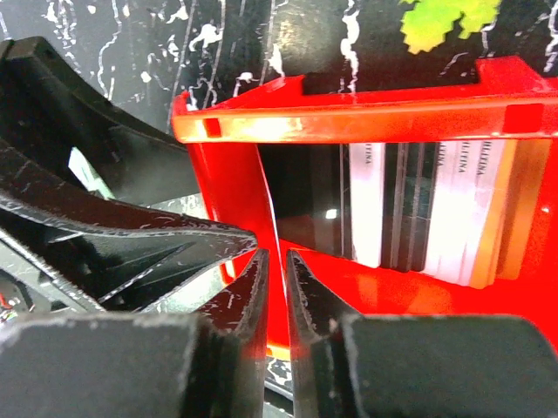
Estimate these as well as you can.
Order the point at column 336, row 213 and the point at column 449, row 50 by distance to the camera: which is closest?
The point at column 449, row 50.
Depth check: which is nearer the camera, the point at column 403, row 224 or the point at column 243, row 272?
The point at column 243, row 272.
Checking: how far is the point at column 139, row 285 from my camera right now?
~172 mm.
